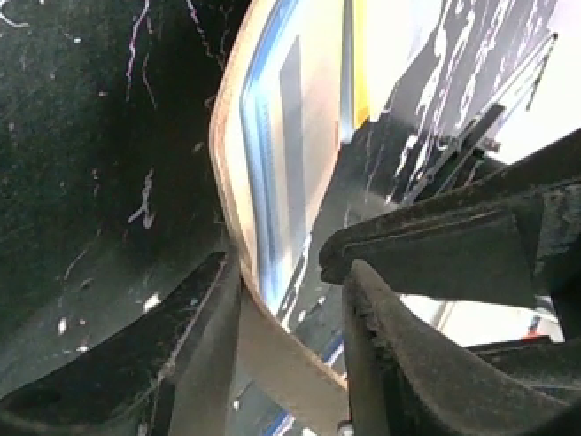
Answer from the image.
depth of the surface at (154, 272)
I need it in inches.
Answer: 6.8 inches
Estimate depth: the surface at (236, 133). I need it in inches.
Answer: 5.6 inches
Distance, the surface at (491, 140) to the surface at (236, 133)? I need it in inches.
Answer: 18.4 inches
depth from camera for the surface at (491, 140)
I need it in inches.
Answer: 22.5 inches
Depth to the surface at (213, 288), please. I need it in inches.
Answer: 4.9 inches
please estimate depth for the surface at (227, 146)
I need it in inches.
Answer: 5.5 inches
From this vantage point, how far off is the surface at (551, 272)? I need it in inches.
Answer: 7.4 inches
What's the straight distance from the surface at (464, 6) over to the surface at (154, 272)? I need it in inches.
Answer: 9.4 inches
